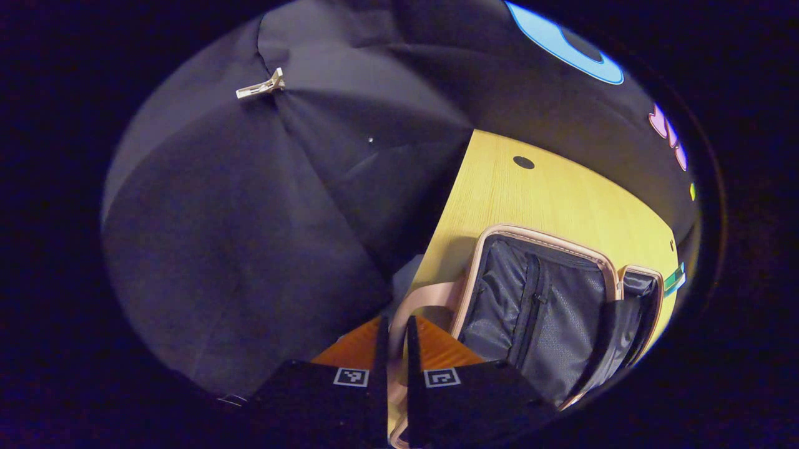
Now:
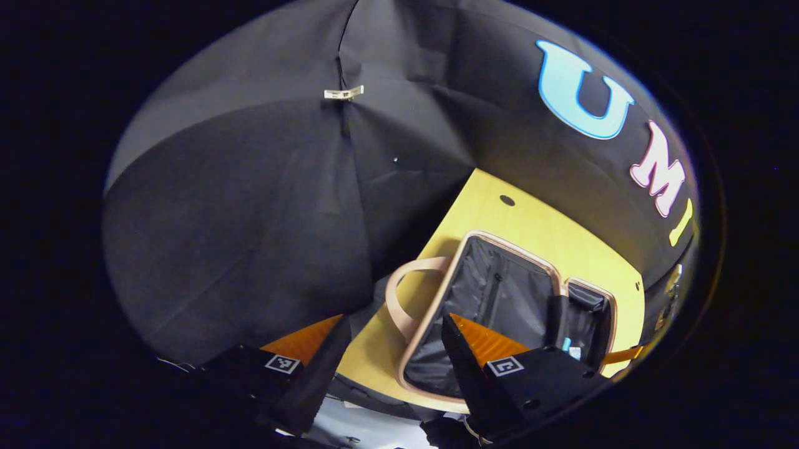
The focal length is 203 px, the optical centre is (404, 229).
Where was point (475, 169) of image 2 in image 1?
[475, 131]
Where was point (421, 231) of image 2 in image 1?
[429, 215]
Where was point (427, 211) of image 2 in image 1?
[430, 191]
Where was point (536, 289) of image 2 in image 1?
[585, 293]
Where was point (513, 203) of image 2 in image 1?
[532, 165]
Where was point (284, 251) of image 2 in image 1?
[273, 278]
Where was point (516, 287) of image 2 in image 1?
[560, 299]
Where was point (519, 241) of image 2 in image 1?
[551, 219]
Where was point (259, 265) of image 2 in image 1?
[254, 299]
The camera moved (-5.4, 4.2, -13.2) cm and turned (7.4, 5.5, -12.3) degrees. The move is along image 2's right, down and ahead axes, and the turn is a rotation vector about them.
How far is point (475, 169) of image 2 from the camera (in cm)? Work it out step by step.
Match in image 1: (475, 131)
Lens distortion: too large to triangulate
Estimated depth: about 71.4 cm
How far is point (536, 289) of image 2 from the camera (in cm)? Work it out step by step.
Match in image 1: (585, 293)
Lens distortion: too large to triangulate
Estimated depth: about 29.7 cm
